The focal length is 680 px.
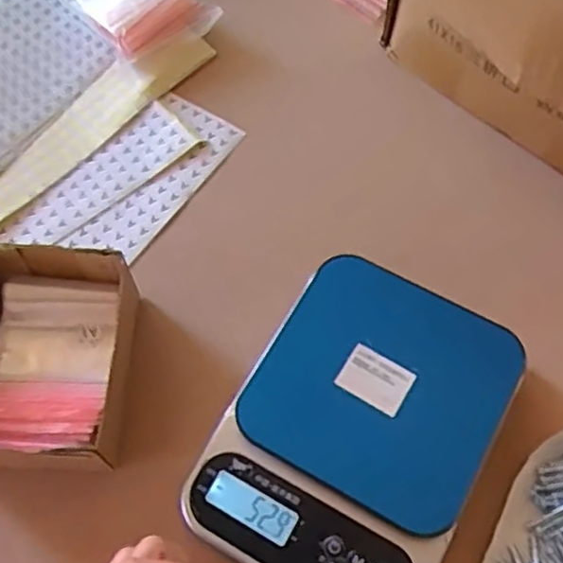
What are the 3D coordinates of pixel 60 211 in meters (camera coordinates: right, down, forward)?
(-0.164, -0.052, 0.501)

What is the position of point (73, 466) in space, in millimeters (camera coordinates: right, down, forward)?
(-128, 114, 408)

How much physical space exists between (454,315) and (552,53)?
0.537 feet

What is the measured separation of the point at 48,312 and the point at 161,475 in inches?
5.09

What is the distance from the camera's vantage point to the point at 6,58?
55.7 cm

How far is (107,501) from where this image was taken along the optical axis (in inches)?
15.88

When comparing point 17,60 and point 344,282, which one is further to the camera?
point 17,60

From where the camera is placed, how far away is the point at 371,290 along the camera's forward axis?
0.427 metres

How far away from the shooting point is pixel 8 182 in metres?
0.509

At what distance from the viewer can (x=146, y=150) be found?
20.76 inches

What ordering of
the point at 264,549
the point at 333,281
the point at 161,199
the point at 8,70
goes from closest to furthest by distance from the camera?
the point at 264,549 < the point at 333,281 < the point at 161,199 < the point at 8,70

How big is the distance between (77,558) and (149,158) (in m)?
0.292

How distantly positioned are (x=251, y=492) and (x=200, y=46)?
1.197ft

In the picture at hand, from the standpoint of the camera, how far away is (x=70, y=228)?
49.4 cm

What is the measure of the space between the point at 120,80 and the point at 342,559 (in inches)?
15.82

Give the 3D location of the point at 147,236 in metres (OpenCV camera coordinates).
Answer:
(-0.098, -0.033, 0.492)

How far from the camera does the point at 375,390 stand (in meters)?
0.400

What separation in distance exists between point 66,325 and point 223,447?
0.431 feet

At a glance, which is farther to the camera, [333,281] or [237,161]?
[237,161]

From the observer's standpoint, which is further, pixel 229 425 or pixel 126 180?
pixel 126 180

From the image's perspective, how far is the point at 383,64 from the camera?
563mm

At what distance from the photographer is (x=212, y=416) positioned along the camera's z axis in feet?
1.339

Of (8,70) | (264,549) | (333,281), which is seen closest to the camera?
(264,549)
